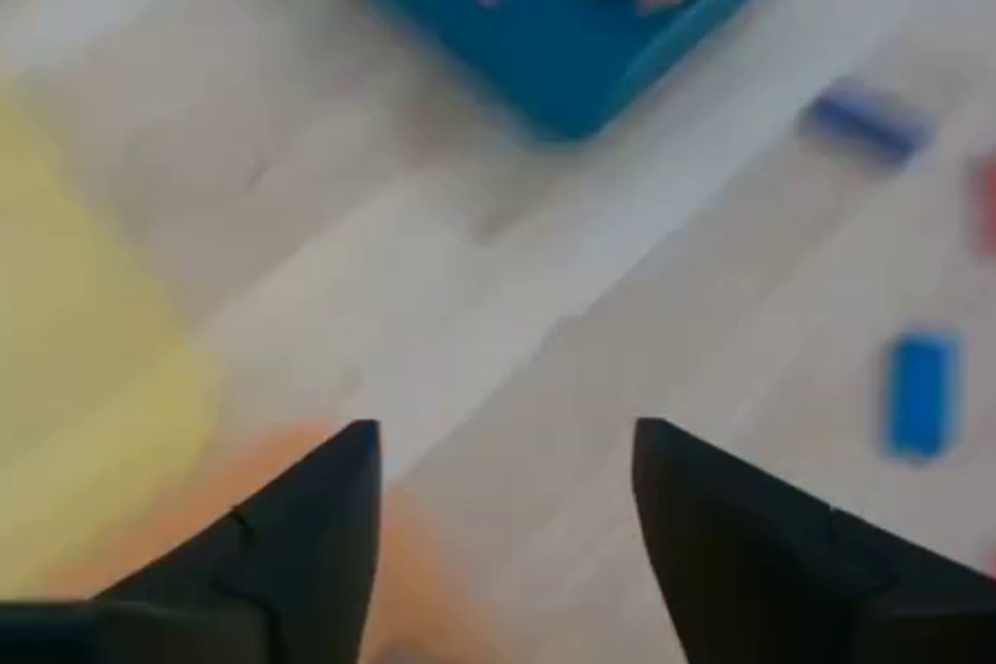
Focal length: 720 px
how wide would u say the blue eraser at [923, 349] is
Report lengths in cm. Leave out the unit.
2.6
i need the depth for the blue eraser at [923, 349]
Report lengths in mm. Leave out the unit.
289
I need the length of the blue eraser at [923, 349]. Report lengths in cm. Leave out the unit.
5.1
